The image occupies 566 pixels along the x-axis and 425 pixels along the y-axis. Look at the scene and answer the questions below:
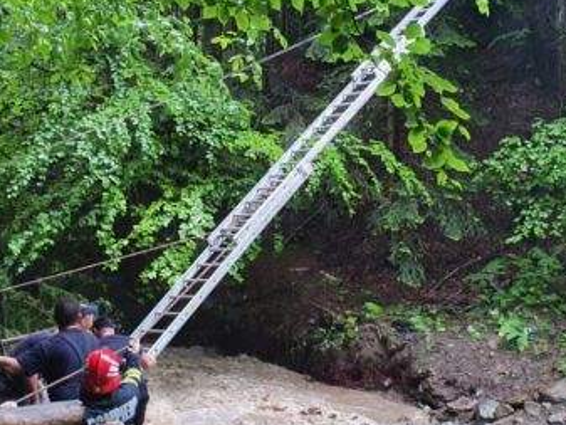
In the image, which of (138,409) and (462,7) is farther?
(462,7)

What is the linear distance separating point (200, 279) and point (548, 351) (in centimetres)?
502

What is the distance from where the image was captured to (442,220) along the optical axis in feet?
42.0

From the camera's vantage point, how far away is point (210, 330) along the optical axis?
41.9 ft

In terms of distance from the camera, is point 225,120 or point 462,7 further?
point 462,7

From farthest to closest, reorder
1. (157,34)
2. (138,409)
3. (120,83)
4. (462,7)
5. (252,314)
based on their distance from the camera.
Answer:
(462,7) → (252,314) → (120,83) → (157,34) → (138,409)

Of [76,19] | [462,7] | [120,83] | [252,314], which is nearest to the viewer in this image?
[76,19]

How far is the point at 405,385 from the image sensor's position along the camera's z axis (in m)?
10.9

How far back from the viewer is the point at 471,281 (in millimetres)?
12693

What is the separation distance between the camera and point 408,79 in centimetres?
223

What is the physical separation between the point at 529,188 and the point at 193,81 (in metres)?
5.74

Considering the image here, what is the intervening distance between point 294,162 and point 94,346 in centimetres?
545

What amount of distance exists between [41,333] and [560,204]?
30.9 feet

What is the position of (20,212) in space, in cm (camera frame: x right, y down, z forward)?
(-306, 0, 971)

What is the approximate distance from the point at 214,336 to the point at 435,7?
5.77 m

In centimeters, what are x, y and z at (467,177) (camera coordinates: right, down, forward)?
(304, -58, 1390)

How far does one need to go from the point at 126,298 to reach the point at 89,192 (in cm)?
285

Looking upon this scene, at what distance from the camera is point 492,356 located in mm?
11026

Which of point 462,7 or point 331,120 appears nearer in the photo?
point 331,120

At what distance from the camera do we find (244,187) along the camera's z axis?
35.7 ft

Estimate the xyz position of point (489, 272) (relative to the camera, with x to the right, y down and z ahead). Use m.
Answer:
(3.08, 0.90, 12.63)

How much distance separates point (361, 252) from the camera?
1398 centimetres

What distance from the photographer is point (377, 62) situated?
2346mm
